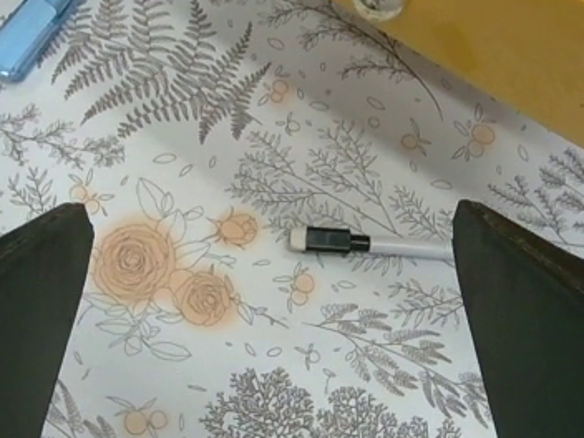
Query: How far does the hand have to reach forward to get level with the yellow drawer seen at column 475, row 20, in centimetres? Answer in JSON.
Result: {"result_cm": 10.1}
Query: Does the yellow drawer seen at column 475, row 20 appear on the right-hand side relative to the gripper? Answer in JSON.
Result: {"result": true}
